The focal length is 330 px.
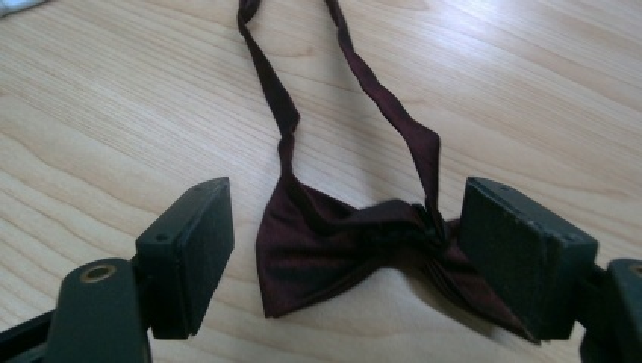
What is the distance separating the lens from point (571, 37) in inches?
7.57

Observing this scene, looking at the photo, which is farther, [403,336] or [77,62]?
[77,62]

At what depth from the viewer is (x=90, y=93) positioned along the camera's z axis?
0.522ft

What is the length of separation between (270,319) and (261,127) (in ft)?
0.29

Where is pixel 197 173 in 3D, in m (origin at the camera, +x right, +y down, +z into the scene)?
(-0.057, -0.004, 0.152)

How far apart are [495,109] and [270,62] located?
0.399 ft

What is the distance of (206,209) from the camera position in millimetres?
81

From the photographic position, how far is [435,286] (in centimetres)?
14.3

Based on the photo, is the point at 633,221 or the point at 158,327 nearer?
the point at 158,327

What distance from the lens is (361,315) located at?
0.14 m

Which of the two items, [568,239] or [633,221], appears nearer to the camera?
[568,239]

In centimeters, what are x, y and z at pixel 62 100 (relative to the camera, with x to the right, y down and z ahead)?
(-12.4, -3.9, 15.7)

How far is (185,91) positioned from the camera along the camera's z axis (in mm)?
163

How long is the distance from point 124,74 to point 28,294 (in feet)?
0.35

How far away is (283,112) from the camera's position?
16.4 cm

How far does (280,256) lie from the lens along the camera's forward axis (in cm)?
13.4

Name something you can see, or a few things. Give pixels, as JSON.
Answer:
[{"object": "dark red bow tie", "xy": [356, 250]}]

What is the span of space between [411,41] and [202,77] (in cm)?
11.4
